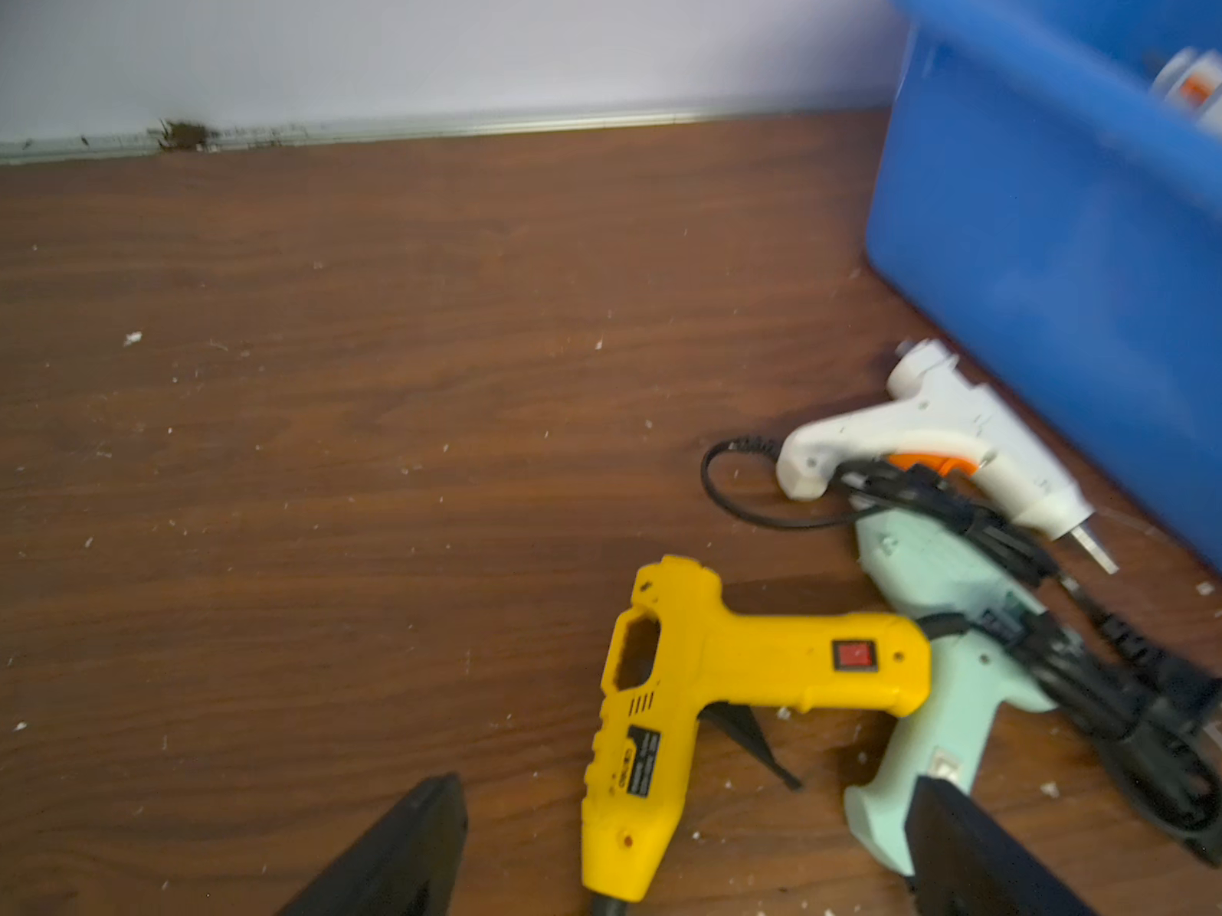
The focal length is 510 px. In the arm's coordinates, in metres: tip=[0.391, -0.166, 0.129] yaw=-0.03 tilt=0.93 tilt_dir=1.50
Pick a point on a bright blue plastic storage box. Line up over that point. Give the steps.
Bright blue plastic storage box: at (1135, 314)
Where the gripper would land: (662, 777)
Offset right in the image: about 0.173 m
Offset up in the image: about 0.144 m
Image right, in the arm's axes = (cos(yaw), sin(yaw)) = (cos(-0.03), sin(-0.03)) = (1.000, -0.030)
Image up, in the arm's axes = (-sin(yaw), cos(yaw)) = (0.030, 1.000)
Move = offset right * image right + offset up * image up = 0.173 * (1.000, -0.030) + 0.144 * (0.030, 1.000) = (0.177, 0.139) m
Target = tip + move = (0.391, -0.166) + (0.177, 0.139) = (0.568, -0.027) m
Distance to move = sqrt(0.177^2 + 0.139^2) = 0.225 m
Lined up before the move (within 0.02 m)? 0.225 >= 0.02, so no
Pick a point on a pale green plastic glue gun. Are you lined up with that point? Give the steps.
Pale green plastic glue gun: at (915, 578)
Where the gripper would land: (662, 777)
Offset right in the image: about 0.100 m
Offset up in the image: about 0.065 m
Image right, in the arm's axes = (cos(yaw), sin(yaw)) = (cos(-0.03), sin(-0.03)) = (1.000, -0.030)
Image up, in the arm's axes = (-sin(yaw), cos(yaw)) = (0.030, 1.000)
Move = offset right * image right + offset up * image up = 0.100 * (1.000, -0.030) + 0.065 * (0.030, 1.000) = (0.102, 0.062) m
Target = tip + move = (0.391, -0.166) + (0.102, 0.062) = (0.493, -0.104) m
Distance to move = sqrt(0.102^2 + 0.062^2) = 0.119 m
Lined up (within 0.02 m)? 0.119 >= 0.02, so no
